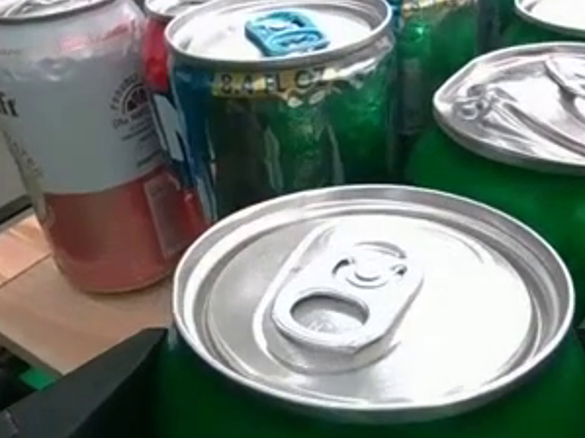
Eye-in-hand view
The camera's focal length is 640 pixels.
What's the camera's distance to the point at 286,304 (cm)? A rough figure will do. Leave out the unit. 8
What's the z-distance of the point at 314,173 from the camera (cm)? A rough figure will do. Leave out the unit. 14
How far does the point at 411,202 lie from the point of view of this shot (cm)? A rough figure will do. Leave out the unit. 10
